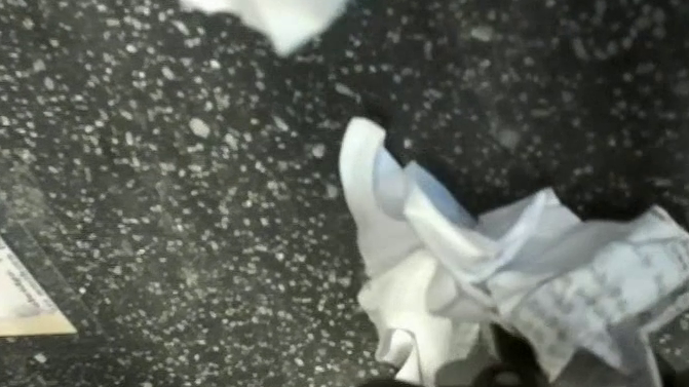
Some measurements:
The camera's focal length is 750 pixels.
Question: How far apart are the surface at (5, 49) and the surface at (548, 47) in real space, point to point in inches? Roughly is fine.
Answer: 5

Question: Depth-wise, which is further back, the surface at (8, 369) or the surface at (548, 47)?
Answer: surface at (8, 369)

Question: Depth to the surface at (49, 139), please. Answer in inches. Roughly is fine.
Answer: 8

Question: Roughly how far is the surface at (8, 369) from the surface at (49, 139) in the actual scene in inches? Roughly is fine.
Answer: 5

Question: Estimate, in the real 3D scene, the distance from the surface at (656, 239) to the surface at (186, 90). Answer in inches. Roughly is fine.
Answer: 4

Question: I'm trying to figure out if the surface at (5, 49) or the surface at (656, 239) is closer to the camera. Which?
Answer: surface at (656, 239)

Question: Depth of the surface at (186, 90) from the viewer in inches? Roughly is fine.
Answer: 7

